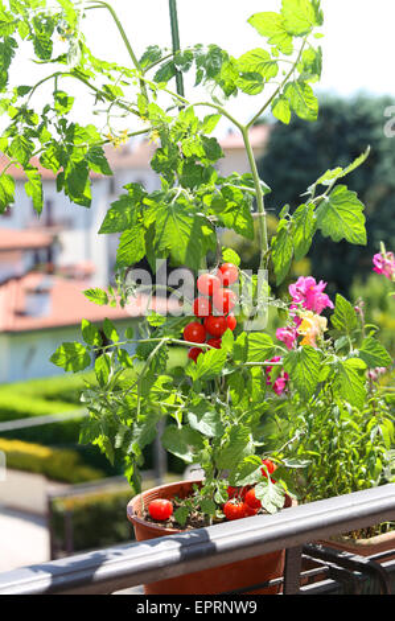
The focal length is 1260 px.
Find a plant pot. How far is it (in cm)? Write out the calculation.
Position in the image: (205, 576)
Edges: (127, 510), (275, 593)
Size in the image = √((275 - 127)² + (593 - 510)²) = 170 px
Physical size ≈ 24.2 cm
Distance from the camera = focal length × physical size / size in the image = 1260 × 24.2 / 170 = 179.4 cm
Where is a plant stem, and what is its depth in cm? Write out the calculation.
Position in the image: (258, 201)
Edges: (246, 127), (266, 267)
Size in the image = √((266 - 246)² + (267 - 127)²) = 141 px
Physical size ≈ 21.5 cm
Distance from the camera = focal length × physical size / size in the image = 1260 × 21.5 / 141 = 192.1 cm
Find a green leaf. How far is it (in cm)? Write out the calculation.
Position in the image: (179, 234)
Edges: (164, 204), (196, 268)
Size in the image = √((196 - 164)² + (268 - 204)²) = 72 px
Physical size ≈ 9.1 cm
Distance from the camera = focal length × physical size / size in the image = 1260 × 9.1 / 72 = 159.2 cm
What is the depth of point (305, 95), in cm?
181.1
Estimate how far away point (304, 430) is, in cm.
199.8
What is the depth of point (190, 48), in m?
1.857
